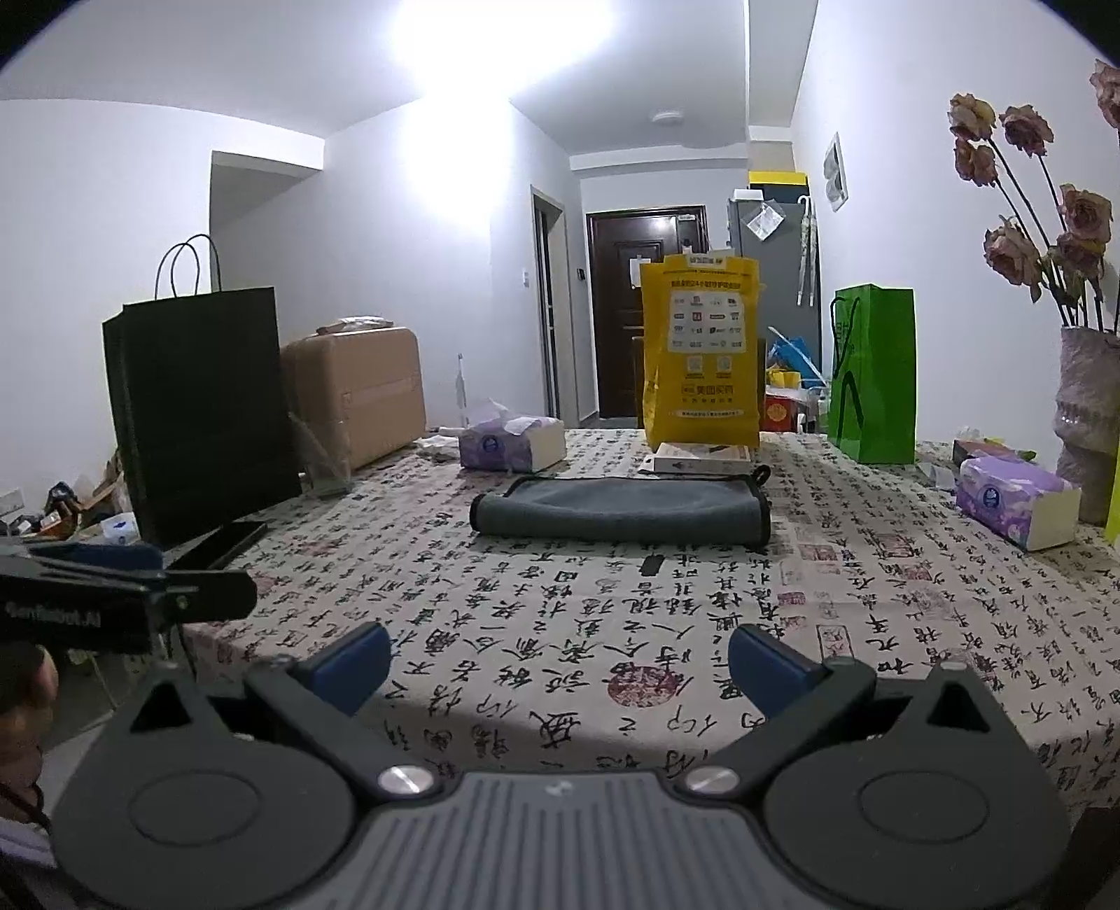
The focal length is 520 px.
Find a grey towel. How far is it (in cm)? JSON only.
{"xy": [631, 509], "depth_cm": 49.1}
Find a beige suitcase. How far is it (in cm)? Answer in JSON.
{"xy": [355, 386], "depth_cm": 79.1}
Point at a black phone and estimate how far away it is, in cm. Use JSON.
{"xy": [231, 538], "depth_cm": 53.5}
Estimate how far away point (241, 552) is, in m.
0.519
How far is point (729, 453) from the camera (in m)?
0.699
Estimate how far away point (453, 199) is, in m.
2.863
